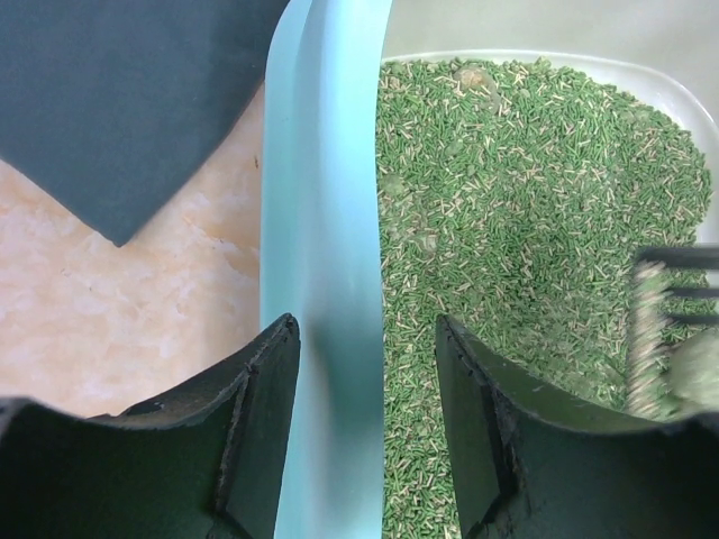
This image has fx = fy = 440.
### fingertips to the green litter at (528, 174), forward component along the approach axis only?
6.4 in.

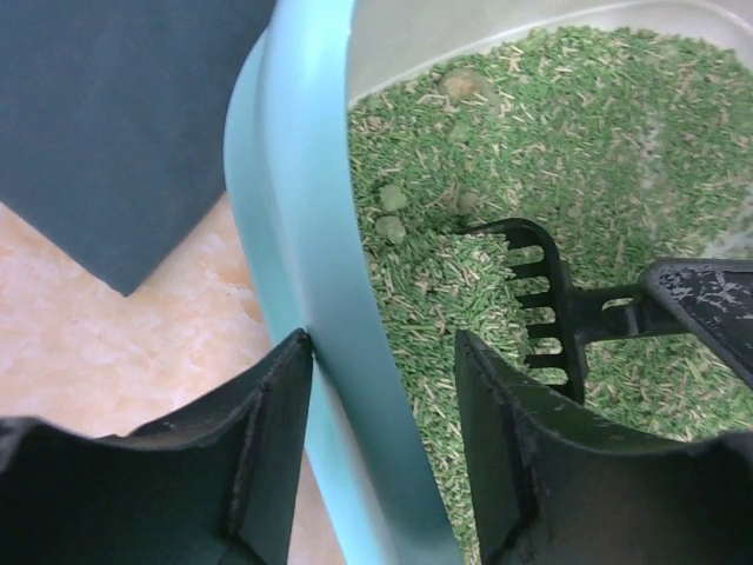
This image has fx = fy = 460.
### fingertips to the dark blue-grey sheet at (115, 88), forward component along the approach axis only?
5.5 in.

